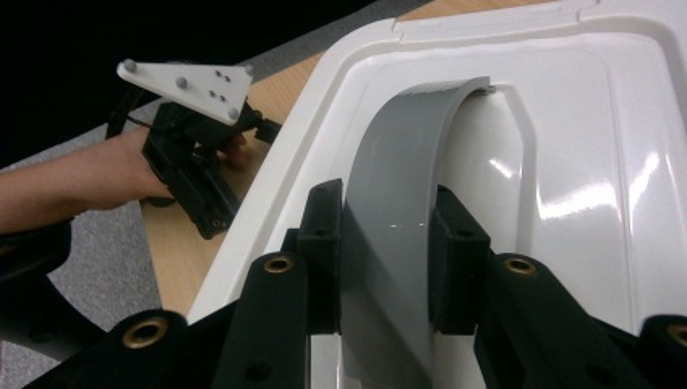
- In the actual world, pixel (245, 318) is how far from pixel (86, 117)?
- The distance is about 1272 mm.
- What's the distance from my viewpoint to pixel (86, 117)?
- That's 1051 mm.
- How far into the scene is pixel (245, 318), counting from the camera?
- It's 58 mm away.
- Pixel (169, 284) is less than 200 mm from camera, true?
- No
- what is distance of pixel (332, 36) to the camera
- About 1297 mm from the camera.
- the depth at pixel (297, 54)?
- Roughly 1273 mm.
- Taking depth into account, what's the distance between pixel (332, 36) and pixel (243, 72)?
- It's about 1143 mm.
